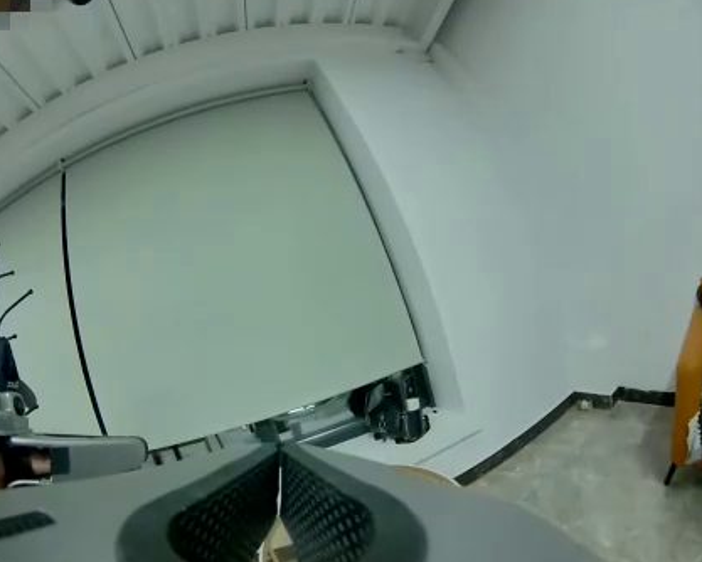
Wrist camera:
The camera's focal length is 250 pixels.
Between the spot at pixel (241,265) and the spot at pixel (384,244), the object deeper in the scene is the spot at pixel (384,244).
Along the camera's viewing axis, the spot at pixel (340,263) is 52 inches out.
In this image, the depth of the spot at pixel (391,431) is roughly 42 inches.
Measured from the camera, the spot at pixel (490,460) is 45 inches away.
